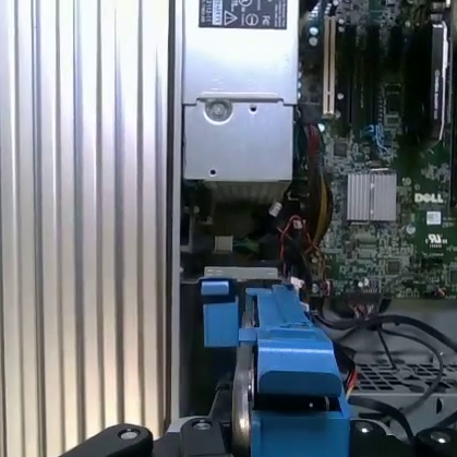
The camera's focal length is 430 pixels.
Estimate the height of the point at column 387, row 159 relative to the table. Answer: ~0.7 inches
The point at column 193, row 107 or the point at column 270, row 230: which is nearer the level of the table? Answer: the point at column 270, row 230
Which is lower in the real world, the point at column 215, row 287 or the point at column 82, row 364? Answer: the point at column 82, row 364
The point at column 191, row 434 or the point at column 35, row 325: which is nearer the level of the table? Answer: the point at column 35, row 325
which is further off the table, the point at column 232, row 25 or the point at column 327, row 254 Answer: the point at column 232, row 25
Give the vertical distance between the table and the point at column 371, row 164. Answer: ~0.7 inches
